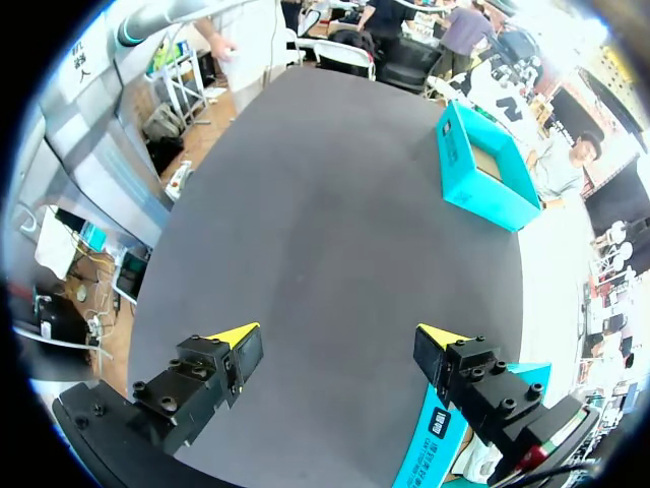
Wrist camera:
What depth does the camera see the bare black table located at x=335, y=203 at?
45.3 cm
